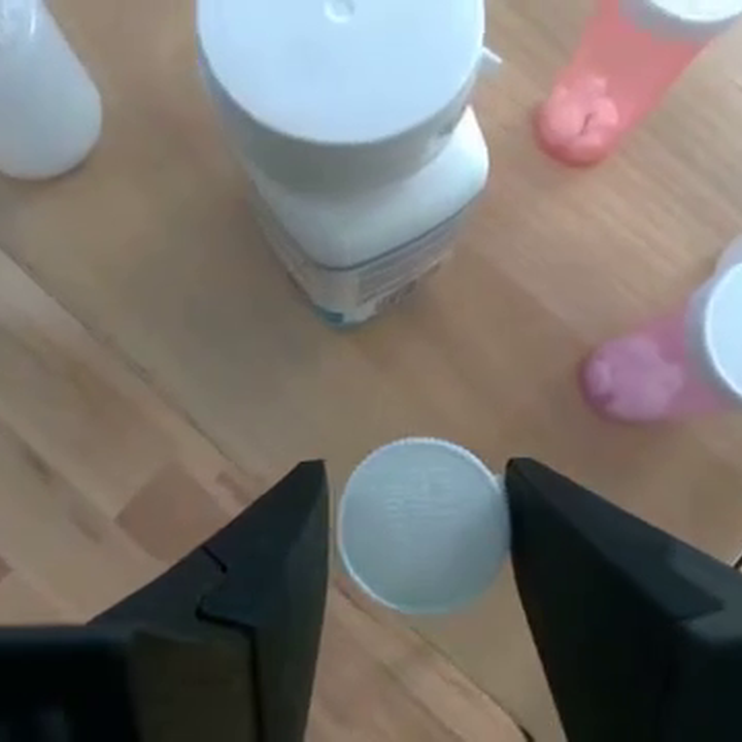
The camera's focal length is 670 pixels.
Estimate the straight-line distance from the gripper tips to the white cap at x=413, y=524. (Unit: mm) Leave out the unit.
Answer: 8
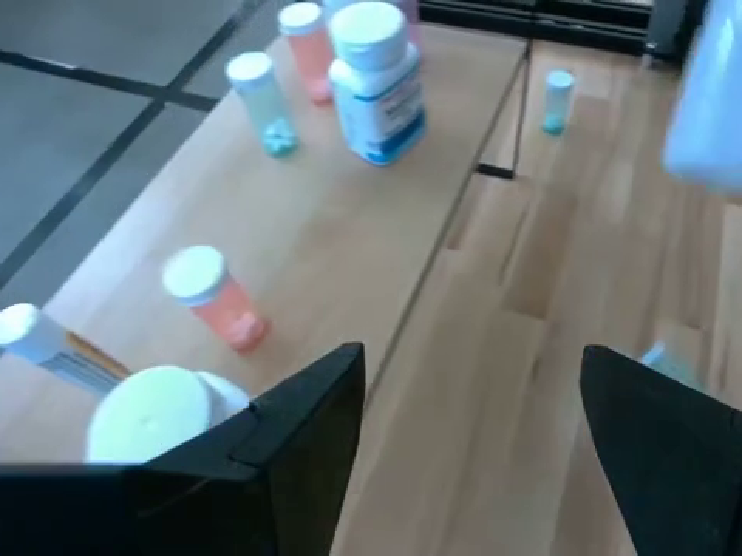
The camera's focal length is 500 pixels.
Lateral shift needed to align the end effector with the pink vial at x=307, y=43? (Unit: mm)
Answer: left by 95
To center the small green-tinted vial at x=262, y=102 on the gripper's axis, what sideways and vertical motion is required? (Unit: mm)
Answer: left by 117, then up by 55
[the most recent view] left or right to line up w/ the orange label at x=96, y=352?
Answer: left
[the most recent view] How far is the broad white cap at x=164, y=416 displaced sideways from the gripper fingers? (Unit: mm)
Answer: left by 97
